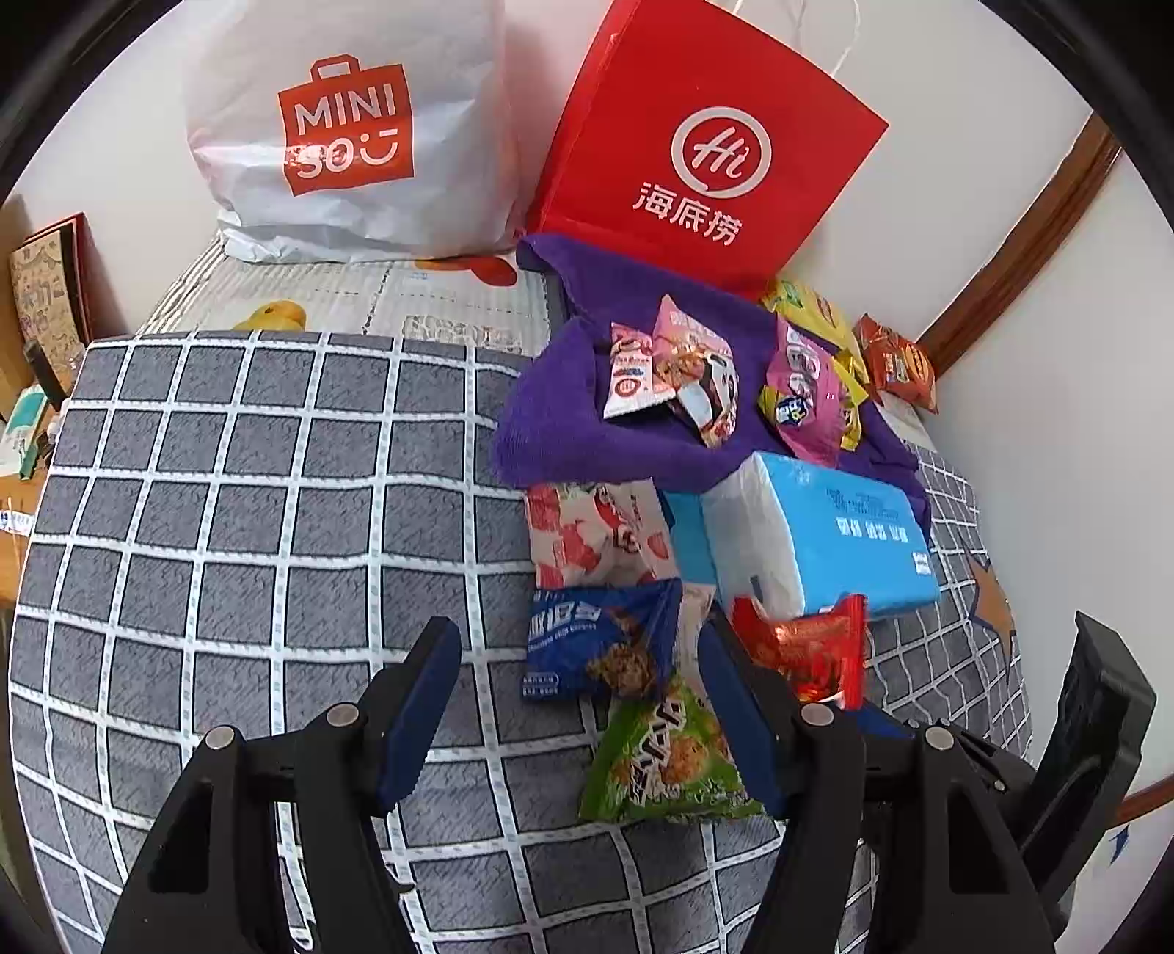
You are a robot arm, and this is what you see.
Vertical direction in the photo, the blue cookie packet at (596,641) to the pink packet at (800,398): up.
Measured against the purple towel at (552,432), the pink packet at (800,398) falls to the right in the image.
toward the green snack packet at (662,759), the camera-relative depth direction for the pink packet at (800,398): closer
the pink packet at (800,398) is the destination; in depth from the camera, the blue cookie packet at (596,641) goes farther
